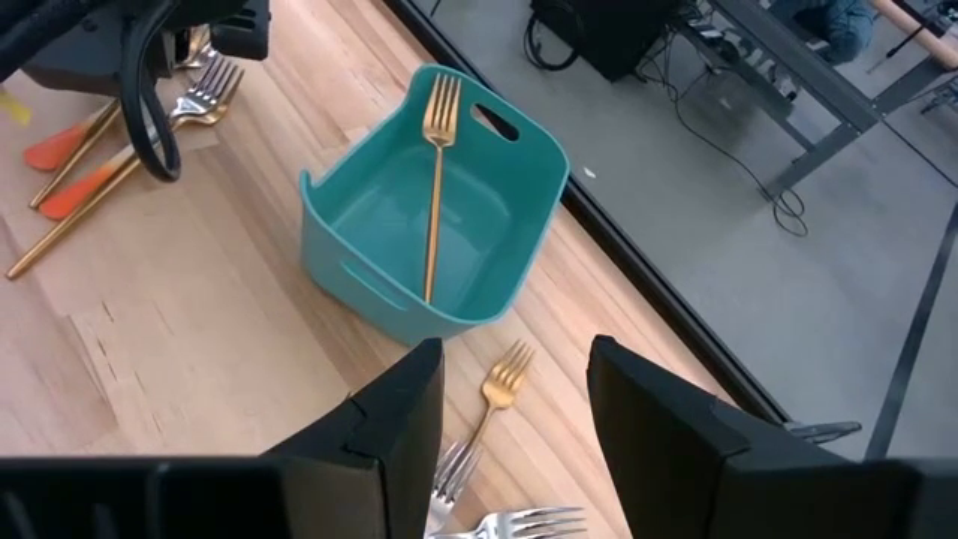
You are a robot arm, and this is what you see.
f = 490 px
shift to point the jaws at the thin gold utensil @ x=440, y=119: 39 mm to the left / 34 mm up.
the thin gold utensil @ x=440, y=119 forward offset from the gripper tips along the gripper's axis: 318 mm.
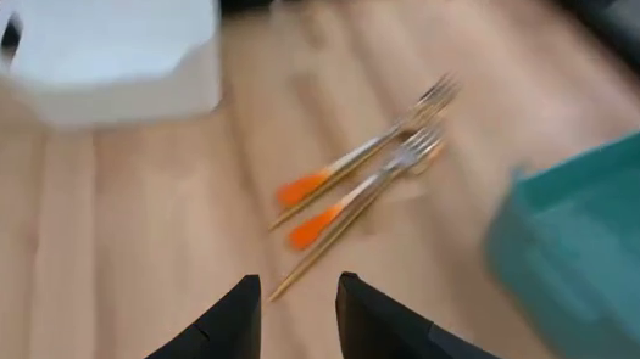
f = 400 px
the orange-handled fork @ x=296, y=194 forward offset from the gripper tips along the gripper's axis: 221 mm.
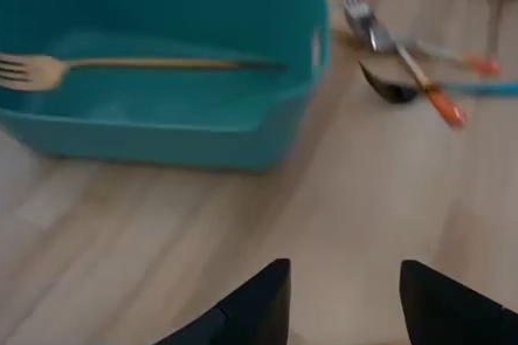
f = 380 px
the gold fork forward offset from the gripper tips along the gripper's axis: 119 mm.
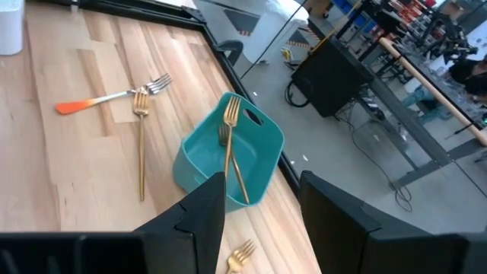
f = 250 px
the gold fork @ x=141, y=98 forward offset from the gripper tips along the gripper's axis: 356 mm.
